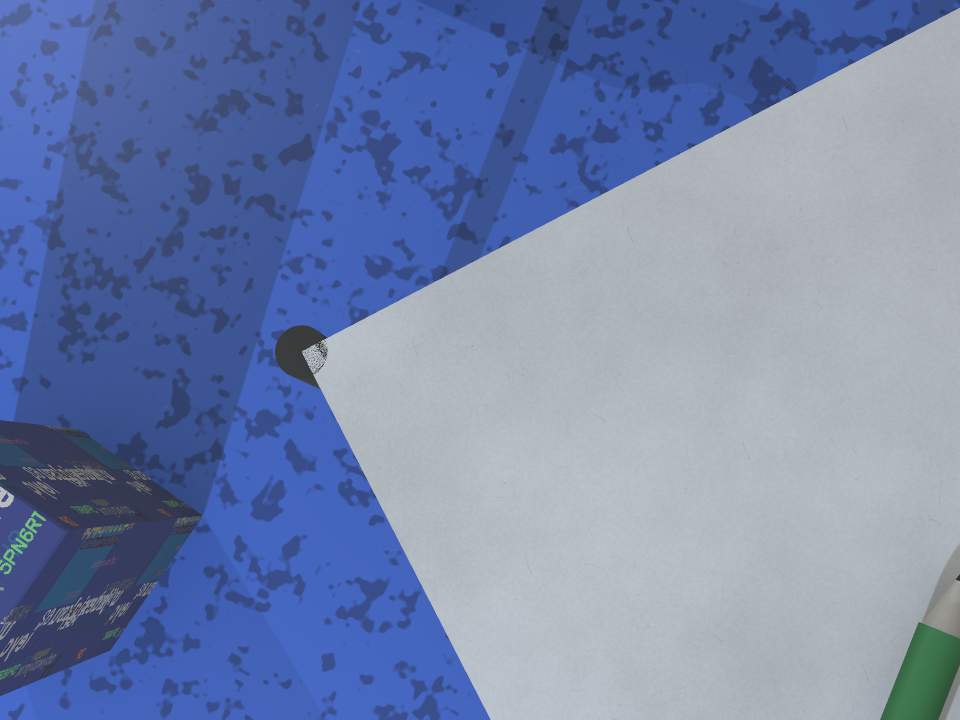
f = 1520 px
**Which has the larger distance to the camera, the surface at column 929, row 470 or the surface at column 754, row 107?**
Of the surface at column 929, row 470 and the surface at column 754, row 107, the one farther from the camera is the surface at column 754, row 107.

**The surface at column 182, row 325 closer than the surface at column 767, row 123? Reply YES or NO.**
NO

**Estimate how far from the lens the surface at column 179, row 495 is. Measure in centimeters.**
From where the picture was taken, the surface at column 179, row 495 is about 67.9 centimetres away.

**Is the surface at column 652, row 541 or is the surface at column 701, row 133 the farther one from the camera?**
When the surface at column 652, row 541 and the surface at column 701, row 133 are compared by camera distance, the farther is the surface at column 701, row 133.

